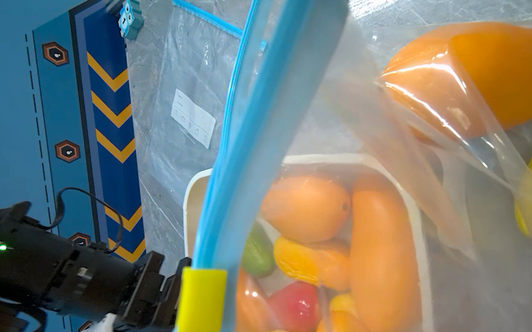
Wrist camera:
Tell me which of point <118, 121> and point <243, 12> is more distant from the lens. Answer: point <118, 121>
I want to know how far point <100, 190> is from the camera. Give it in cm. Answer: The depth is 77.9 cm.
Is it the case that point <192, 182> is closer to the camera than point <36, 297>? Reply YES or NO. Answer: NO
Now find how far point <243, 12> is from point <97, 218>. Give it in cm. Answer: Straight line: 58.4 cm.
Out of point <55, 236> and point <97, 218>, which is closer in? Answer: The closer one is point <55, 236>.
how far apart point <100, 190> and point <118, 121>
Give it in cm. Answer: Somewhere around 17.0 cm.
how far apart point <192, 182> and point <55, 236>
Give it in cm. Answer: About 19.4 cm.
